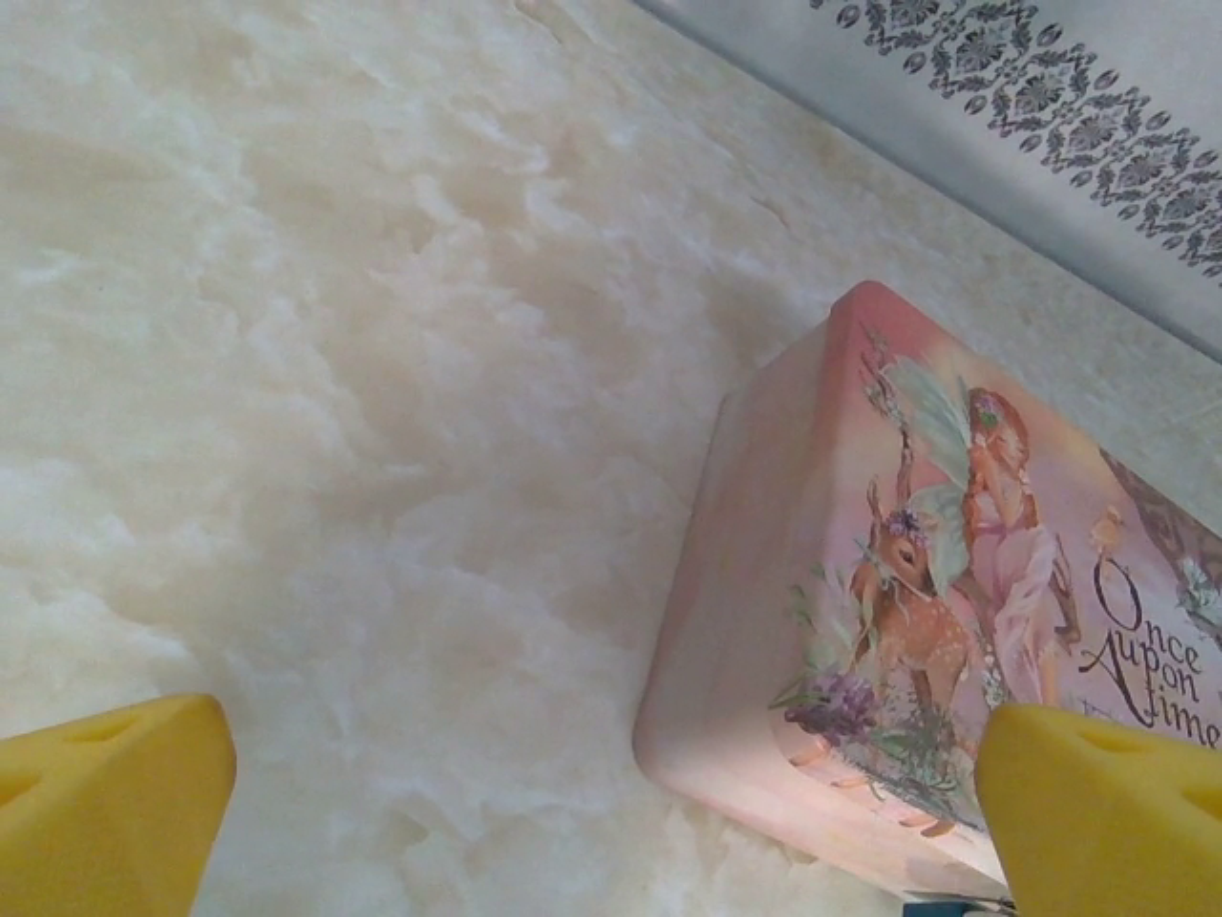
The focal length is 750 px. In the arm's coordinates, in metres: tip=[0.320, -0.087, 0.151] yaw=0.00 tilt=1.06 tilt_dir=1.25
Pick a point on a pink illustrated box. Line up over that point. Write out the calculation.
Pink illustrated box: at (919, 553)
Going straight down, the gripper lands at: (340, 817)
Error right in the picture ~ 0.135 m
Error up in the picture ~ 0.073 m
Picture right, in the arm's axes = (cos(yaw), sin(yaw)) = (cos(0.00), sin(0.00)) = (1.000, 0.000)
Picture up, in the arm's axes = (-sin(yaw), cos(yaw)) = (0.000, 1.000)
Move = error right * picture right + error up * picture up = 0.135 * (1.000, 0.000) + 0.073 * (0.000, 1.000) = (0.135, 0.073) m
Goal = tip + move = (0.320, -0.087) + (0.135, 0.073) = (0.455, -0.014) m
Length of the move = sqrt(0.135**2 + 0.073**2) = 0.153 m
Lined up before moving (within 0.02 m)? 0.153 >= 0.02, so no
